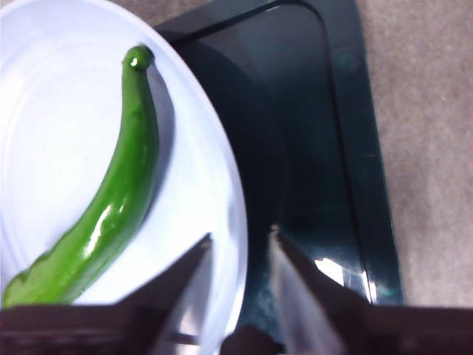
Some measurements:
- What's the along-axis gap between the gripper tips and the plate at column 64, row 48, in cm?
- 6.1 centimetres
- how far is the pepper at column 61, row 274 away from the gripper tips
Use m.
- 0.087 metres
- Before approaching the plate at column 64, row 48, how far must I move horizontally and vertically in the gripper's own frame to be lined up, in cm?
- left by 8.7 centimetres, then up by 7.2 centimetres
